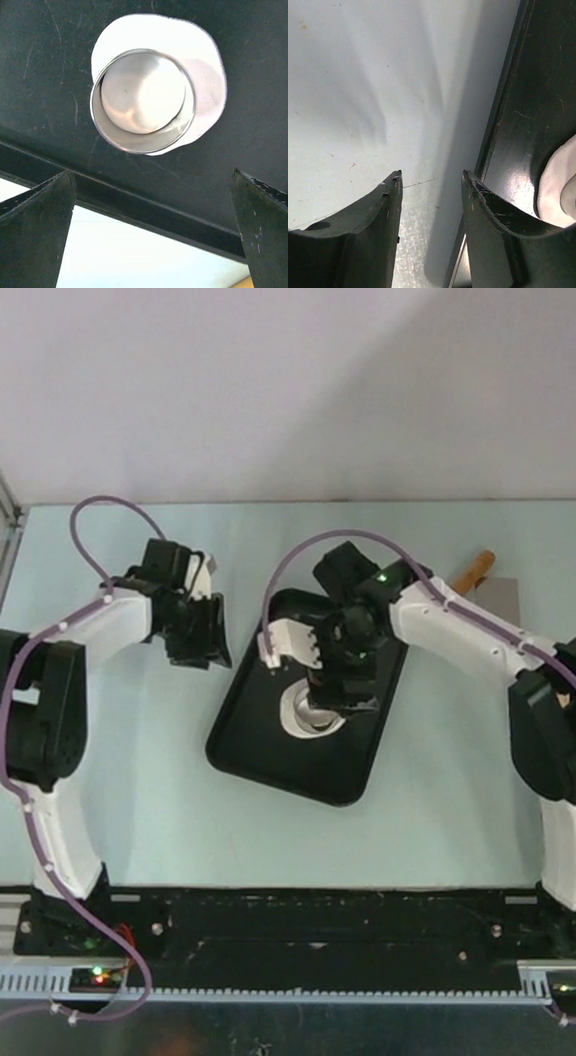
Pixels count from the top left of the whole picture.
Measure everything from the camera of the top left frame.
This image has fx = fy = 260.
Q1. Along the direction of approach, how far does the steel cup @ (x=142, y=100) lie ahead of the tips?
1) 3.7 centimetres 2) 1.9 centimetres 3) 7.3 centimetres
A1. 3) 7.3 centimetres

Q2. What's the lateral misalignment of the dough @ (x=202, y=53) relative to the jaws?
1) left 3.7 centimetres 2) right 3.7 centimetres
A2. 2) right 3.7 centimetres

Q3. In the approach direction, what's the distance between the fingertips and the dough @ (x=202, y=53)?
1) 19.1 centimetres 2) 39.6 centimetres 3) 9.2 centimetres
A3. 3) 9.2 centimetres

Q4. Is the gripper lined up with the steel cup @ (x=142, y=100) to within 2.2 centimetres?
1) Yes 2) No
A4. 1) Yes

